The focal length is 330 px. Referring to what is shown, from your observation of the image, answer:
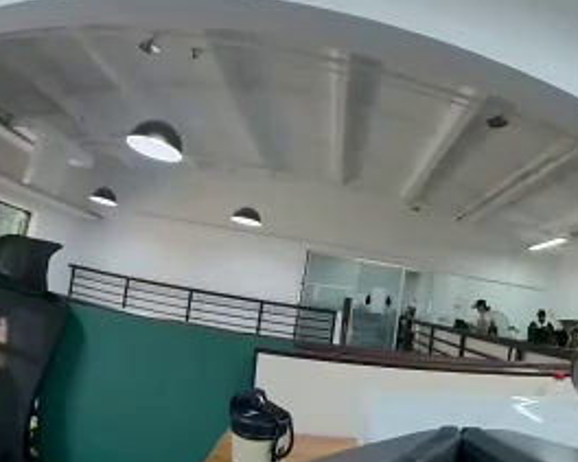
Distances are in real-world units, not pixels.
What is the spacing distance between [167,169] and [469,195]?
483.3 centimetres

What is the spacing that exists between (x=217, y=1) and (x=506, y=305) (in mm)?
4969

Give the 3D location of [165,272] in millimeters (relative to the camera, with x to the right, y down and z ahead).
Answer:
(-1933, 601, 5539)

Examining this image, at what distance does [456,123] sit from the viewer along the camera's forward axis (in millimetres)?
3265

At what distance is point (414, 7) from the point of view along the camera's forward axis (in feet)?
3.685

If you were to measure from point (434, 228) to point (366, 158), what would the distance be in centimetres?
156.1

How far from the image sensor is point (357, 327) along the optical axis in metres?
4.911

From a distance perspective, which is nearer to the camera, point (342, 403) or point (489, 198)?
point (342, 403)

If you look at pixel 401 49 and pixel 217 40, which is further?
pixel 217 40

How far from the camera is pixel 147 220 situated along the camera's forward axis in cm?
575.6

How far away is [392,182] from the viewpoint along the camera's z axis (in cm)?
509.7

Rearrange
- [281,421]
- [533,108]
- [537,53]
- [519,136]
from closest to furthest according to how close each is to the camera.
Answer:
1. [281,421]
2. [537,53]
3. [533,108]
4. [519,136]

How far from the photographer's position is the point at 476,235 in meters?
4.630

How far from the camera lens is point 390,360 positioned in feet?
2.824

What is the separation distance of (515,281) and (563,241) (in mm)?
1014

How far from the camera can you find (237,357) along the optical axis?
2.961 feet

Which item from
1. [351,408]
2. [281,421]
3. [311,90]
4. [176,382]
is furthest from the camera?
[311,90]

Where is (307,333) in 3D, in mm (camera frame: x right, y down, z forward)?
(219, 1552, 5087)

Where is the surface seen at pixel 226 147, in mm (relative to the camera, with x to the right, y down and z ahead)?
(-960, -1228, 5355)

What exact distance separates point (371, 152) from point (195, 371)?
4126mm

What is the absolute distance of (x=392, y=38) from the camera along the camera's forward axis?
3.809ft

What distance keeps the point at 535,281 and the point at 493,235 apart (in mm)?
1049

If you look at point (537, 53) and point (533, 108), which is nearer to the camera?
point (537, 53)
